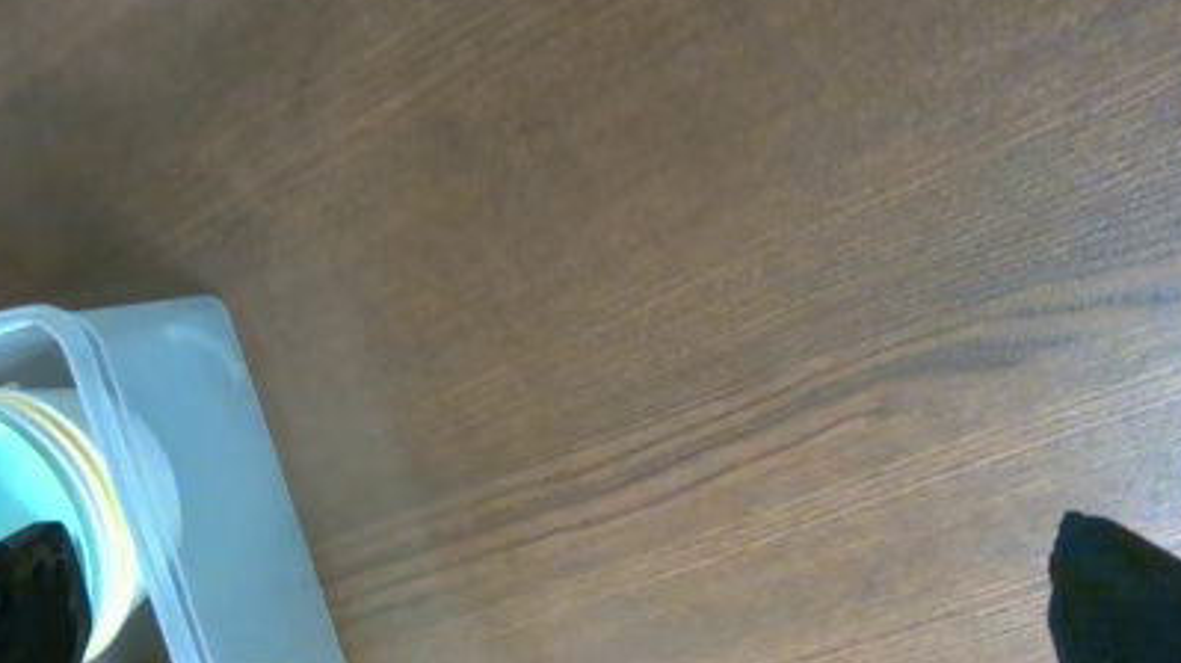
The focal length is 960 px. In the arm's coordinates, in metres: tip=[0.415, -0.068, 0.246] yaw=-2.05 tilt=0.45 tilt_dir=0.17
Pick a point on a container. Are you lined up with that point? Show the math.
Container: at (149, 359)
Where the gripper would land: (753, 275)
Error right in the image ≈ -0.204 m
Error up in the image ≈ -0.030 m
Image right, in the arm's axes = (cos(yaw), sin(yaw)) = (cos(-2.05), sin(-2.05)) = (-0.461, -0.887)
Image up, in the arm's axes = (-sin(yaw), cos(yaw)) = (0.887, -0.461)
Move = error right · image right + error up · image up = -0.204 · (-0.461, -0.887) + (-0.030) · (0.887, -0.461) = (0.067, 0.195) m
New position = tip + move = (0.415, -0.068) + (0.067, 0.195) = (0.482, 0.127) m
Length of the move = √(0.067² + 0.195²) = 0.206 m
Lined up (within 0.02 m)? 0.206 ≥ 0.02, so no
